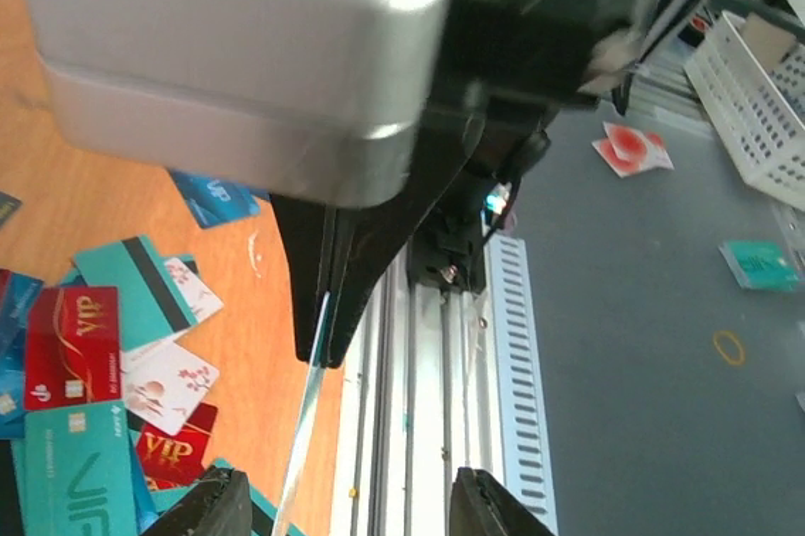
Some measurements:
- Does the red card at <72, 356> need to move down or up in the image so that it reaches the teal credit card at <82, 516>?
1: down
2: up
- 1
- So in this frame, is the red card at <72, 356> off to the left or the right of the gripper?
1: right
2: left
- 2
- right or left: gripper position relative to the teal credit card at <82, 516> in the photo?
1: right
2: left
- 1
